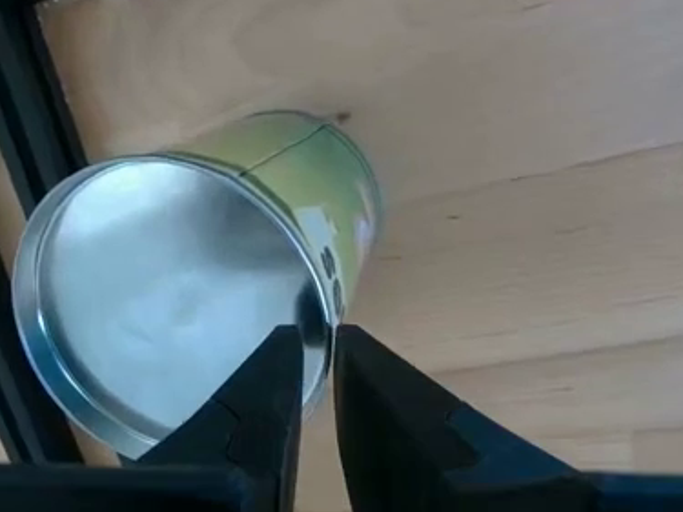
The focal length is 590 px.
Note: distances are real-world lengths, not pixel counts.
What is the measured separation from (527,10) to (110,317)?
14.1 cm

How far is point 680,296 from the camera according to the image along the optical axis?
19.4 cm

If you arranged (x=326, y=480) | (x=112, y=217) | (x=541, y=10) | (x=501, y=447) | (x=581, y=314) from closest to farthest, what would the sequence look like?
(x=501, y=447)
(x=112, y=217)
(x=541, y=10)
(x=581, y=314)
(x=326, y=480)

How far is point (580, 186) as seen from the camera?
0.19 meters

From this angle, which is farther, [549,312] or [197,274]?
[549,312]

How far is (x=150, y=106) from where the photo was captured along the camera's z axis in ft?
0.65

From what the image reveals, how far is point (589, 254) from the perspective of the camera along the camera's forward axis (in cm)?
19.4

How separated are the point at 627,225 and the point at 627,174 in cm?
1.6

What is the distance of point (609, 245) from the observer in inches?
7.56

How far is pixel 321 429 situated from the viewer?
0.757 ft

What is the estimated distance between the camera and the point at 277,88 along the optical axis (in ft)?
0.62

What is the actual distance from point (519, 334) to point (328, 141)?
9.3 centimetres

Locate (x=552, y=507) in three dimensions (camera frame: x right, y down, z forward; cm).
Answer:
(1.4, 1.7, 4.2)

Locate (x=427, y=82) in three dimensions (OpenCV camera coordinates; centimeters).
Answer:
(2.5, -5.3, 18.3)

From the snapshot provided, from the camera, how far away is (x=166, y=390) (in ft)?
0.42

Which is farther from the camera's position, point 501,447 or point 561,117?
point 561,117

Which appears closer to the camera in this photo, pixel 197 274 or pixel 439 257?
pixel 197 274

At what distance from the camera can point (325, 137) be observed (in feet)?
0.56

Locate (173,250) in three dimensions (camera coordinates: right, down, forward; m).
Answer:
(-0.035, -0.001, 0.118)

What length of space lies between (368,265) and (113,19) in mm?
120

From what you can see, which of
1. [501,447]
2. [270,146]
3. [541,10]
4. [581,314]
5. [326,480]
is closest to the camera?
[501,447]

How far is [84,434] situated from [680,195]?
0.784 ft

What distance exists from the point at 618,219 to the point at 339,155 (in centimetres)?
8.8
